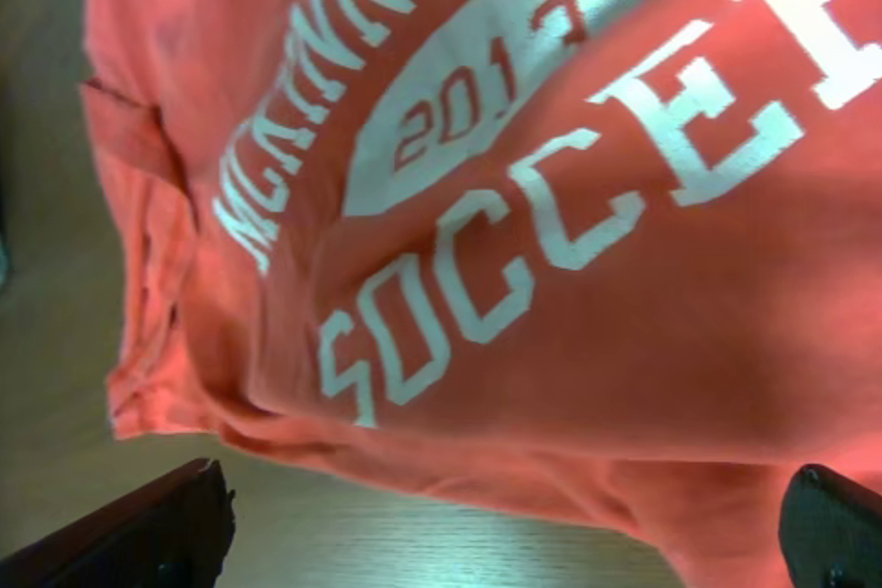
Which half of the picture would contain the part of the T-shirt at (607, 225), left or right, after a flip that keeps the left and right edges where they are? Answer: right
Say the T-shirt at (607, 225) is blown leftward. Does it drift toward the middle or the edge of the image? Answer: the middle
